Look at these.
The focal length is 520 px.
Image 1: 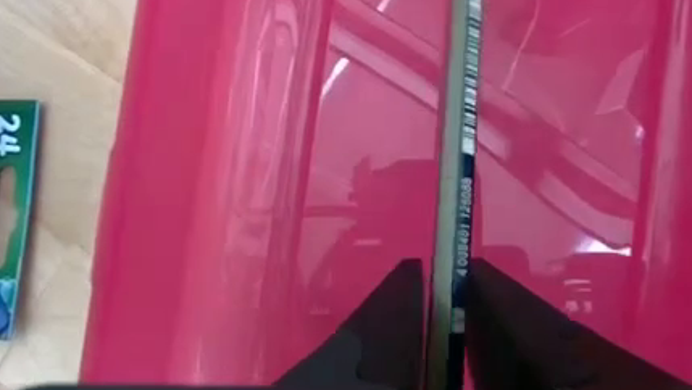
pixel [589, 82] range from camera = 4.9 inches.
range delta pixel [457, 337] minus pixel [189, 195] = -2.5 inches.
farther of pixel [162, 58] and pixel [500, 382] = Pixel [162, 58].
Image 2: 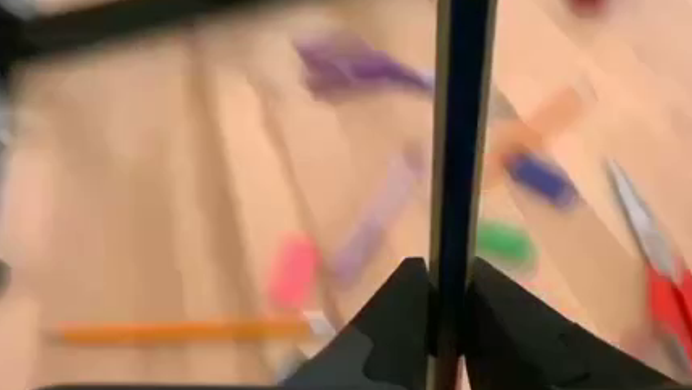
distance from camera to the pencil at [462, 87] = 2.6 inches.
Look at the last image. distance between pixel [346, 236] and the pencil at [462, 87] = 11.7 inches.
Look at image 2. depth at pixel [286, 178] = 15.8 inches.
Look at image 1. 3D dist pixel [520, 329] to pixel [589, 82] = 3.1 inches.
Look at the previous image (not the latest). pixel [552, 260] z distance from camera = 4.9 inches.
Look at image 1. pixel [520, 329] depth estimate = 2.8 inches.
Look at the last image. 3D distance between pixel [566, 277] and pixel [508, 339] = 10.8 inches.
